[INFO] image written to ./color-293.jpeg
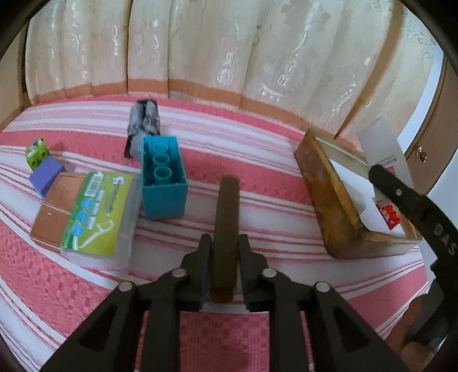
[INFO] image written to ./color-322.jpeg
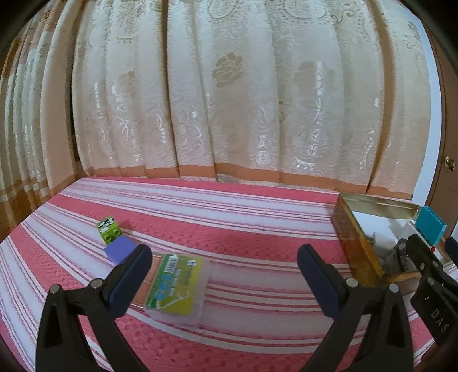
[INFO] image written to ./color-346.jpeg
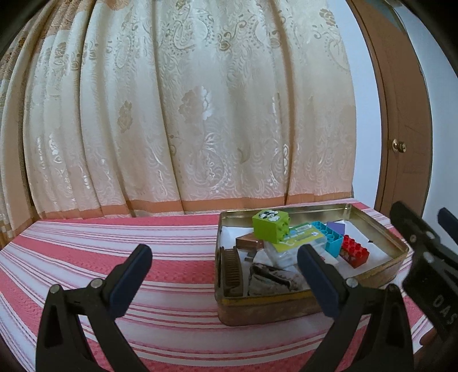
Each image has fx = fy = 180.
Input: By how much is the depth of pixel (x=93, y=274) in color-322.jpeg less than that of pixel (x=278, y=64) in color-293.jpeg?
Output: 9.2 centimetres
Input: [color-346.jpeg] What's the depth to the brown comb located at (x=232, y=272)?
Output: 21.2 centimetres
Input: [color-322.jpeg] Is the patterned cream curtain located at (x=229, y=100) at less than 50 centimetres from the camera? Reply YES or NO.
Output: YES
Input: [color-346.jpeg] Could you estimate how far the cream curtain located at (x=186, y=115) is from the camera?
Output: 36.3 centimetres
